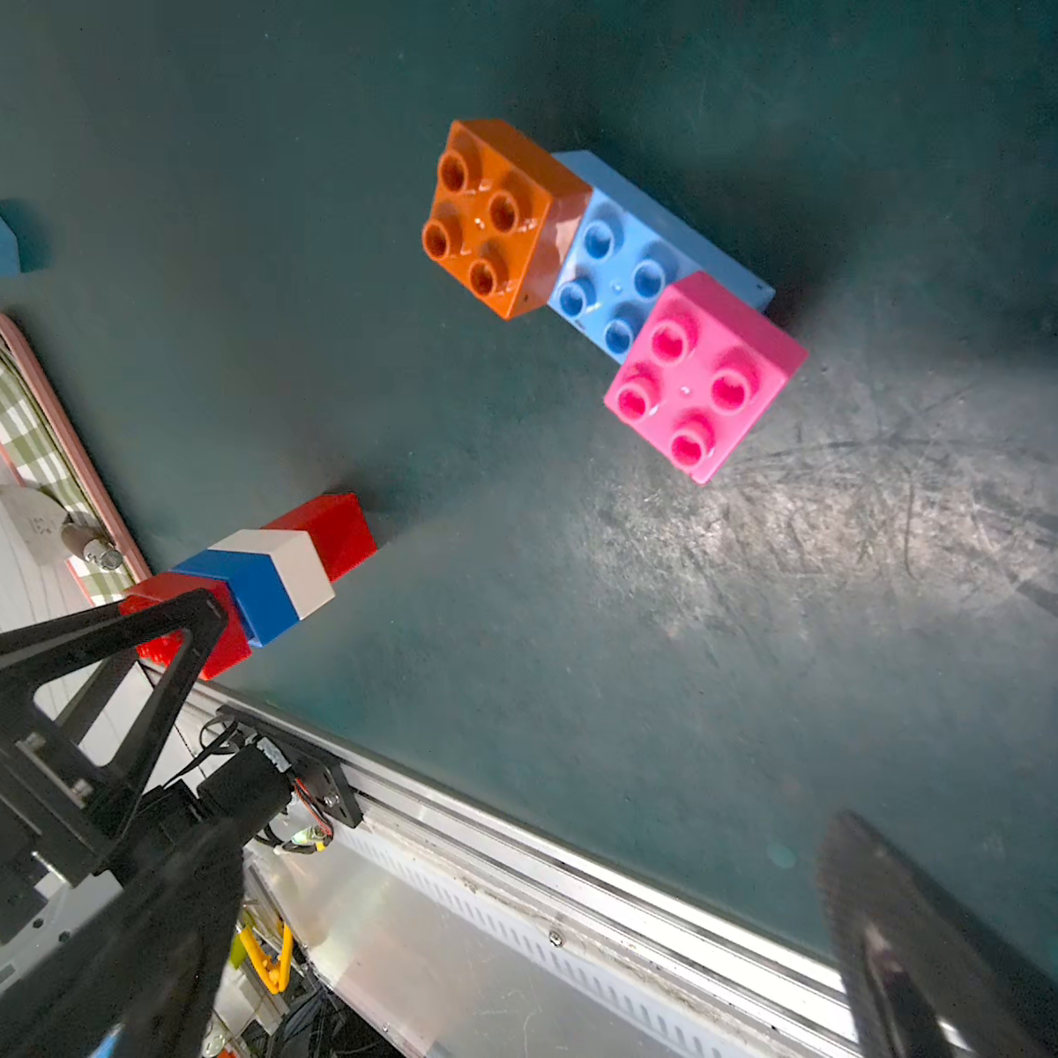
Which horizontal direction in the image must a gripper holding the orange square brick located at <511, 200> go to deliver it to the pink brick located at <711, 361>, right or left?
A: left
B: right
B
Which piece, right or left, would the orange square brick located at <511, 200> land in if the picture were sliced top to bottom at a point between the orange square brick located at <511, 200> and the red lego brick located at <335, 523>?
A: left
B: right
B
If the pink brick located at <711, 361> and the red lego brick located at <335, 523> swapped places, which way would the pink brick located at <711, 361> have to move across the image, left or right?
A: right
B: left
B
Pulled directly away from the camera, would the red lego brick located at <335, 523> lead the way ahead of the orange square brick located at <511, 200>?
A: no
B: yes
B
Moving straight from the camera at a steady speed, which of the red lego brick located at <335, 523> or the pink brick located at <711, 361> would be reached sooner?
A: the red lego brick
B: the pink brick
B
